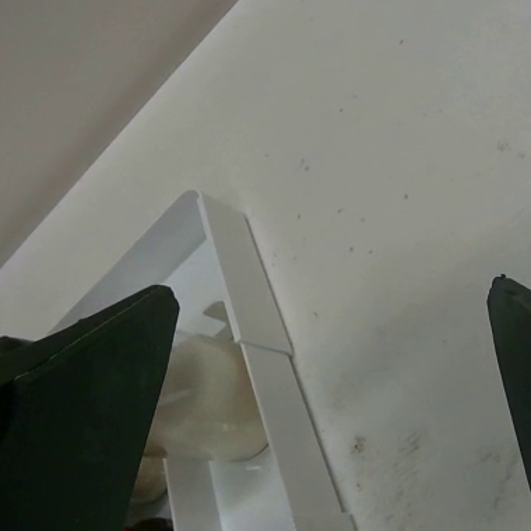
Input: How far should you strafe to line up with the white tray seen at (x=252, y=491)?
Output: 4.8 centimeters to the left
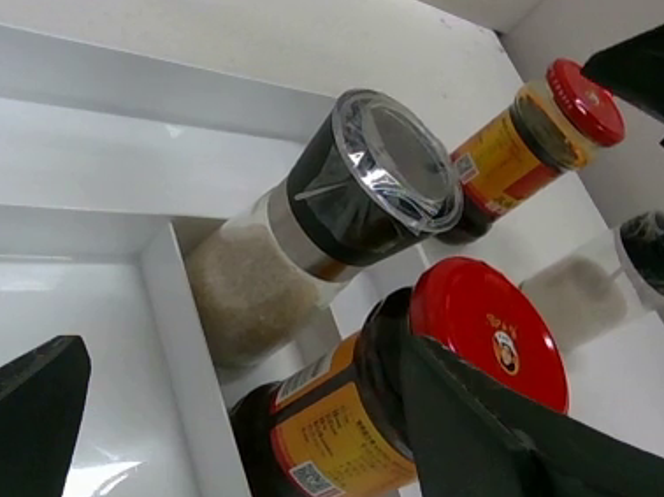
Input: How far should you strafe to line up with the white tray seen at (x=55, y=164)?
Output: 9.6 centimeters to the left
